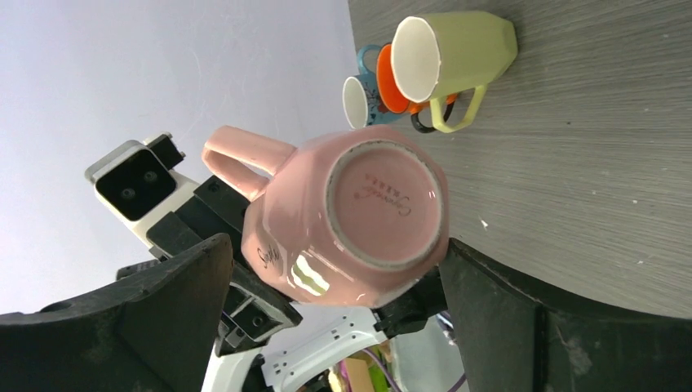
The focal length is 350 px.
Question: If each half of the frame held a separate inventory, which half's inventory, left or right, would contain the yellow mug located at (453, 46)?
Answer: right

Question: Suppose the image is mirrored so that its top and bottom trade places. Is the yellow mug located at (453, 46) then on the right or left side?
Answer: right

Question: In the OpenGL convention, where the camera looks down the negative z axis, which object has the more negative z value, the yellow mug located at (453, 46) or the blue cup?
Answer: the blue cup

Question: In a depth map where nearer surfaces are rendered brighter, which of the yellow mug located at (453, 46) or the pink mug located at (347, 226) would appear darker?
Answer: the yellow mug

